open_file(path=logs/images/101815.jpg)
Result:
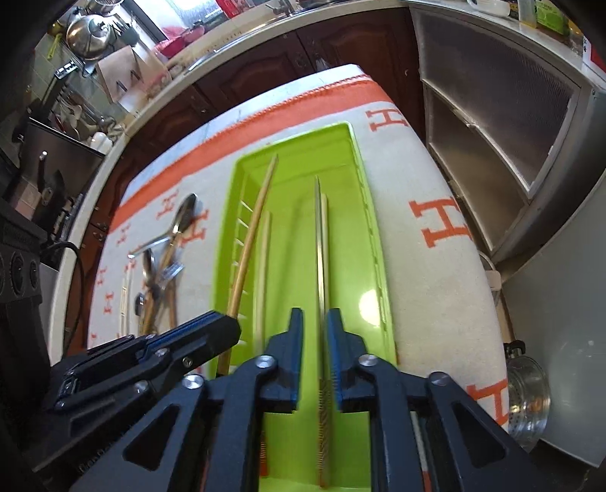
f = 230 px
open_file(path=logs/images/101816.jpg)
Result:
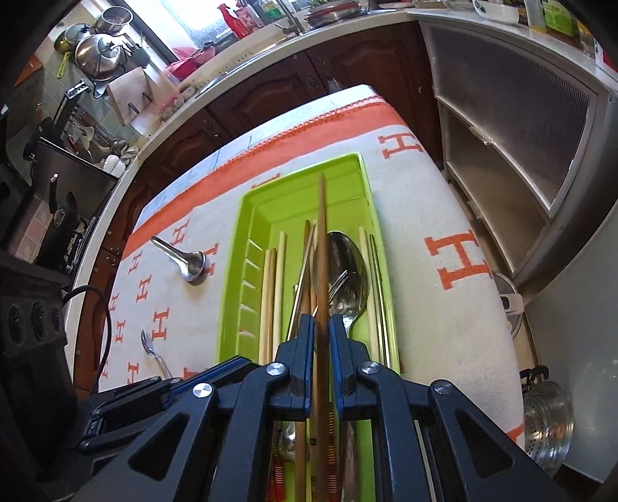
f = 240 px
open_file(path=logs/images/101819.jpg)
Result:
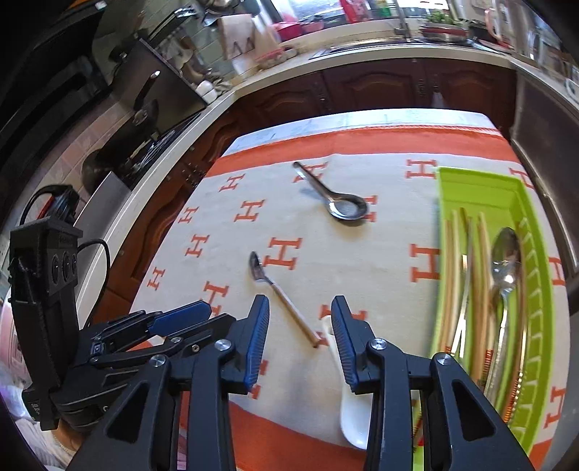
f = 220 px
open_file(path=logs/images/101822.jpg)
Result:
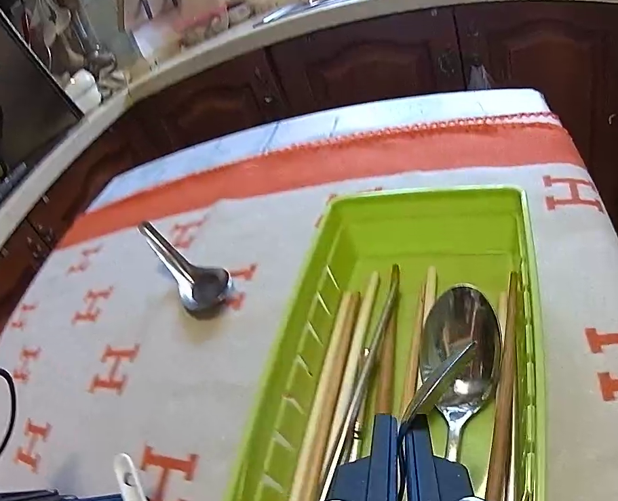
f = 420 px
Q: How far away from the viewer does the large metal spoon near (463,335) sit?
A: 19.2 cm
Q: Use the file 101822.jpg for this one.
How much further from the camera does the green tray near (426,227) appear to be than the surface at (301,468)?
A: 9.4 cm
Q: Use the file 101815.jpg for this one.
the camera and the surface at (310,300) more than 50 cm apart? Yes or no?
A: no
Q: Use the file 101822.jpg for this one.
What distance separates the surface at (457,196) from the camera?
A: 27.2 cm
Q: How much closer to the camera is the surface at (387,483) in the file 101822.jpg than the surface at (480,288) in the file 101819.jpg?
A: 9.4 cm
